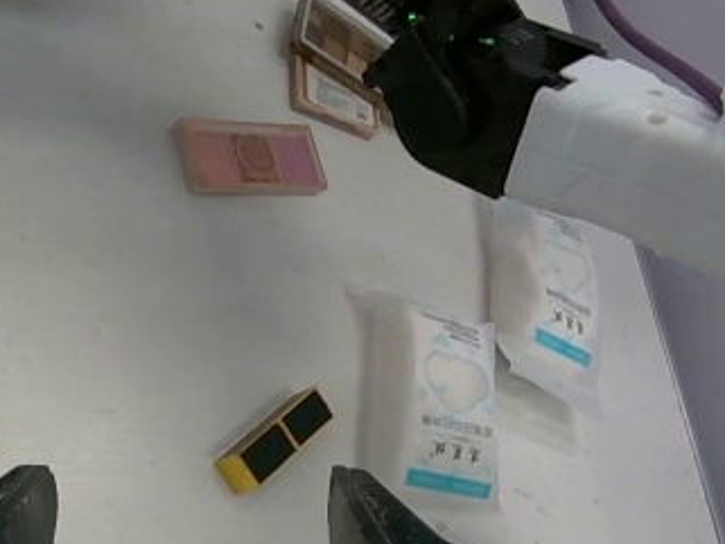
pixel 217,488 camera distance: 47.0 centimeters.
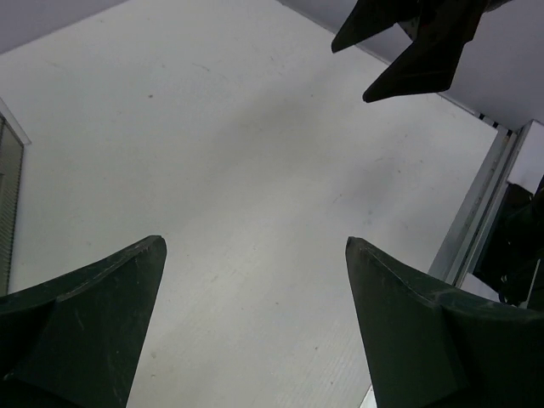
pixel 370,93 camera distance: 33.6 centimeters.
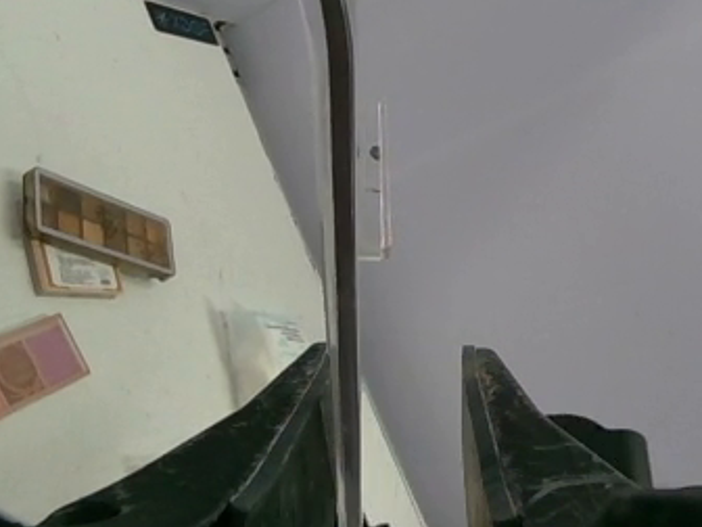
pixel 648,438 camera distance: 83.0 centimeters.
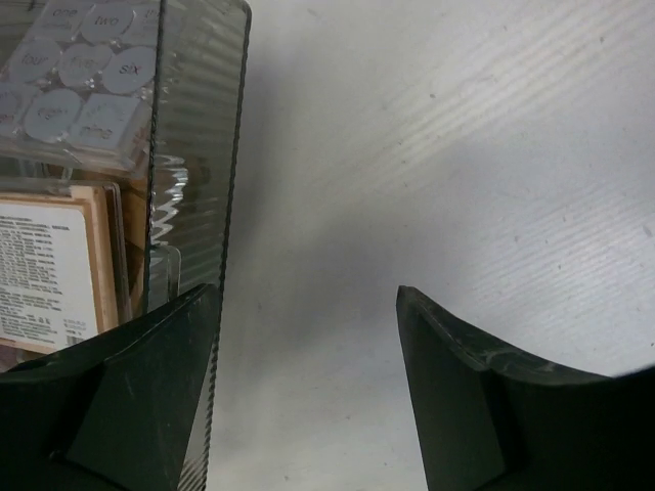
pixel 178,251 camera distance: 13.2 centimeters.
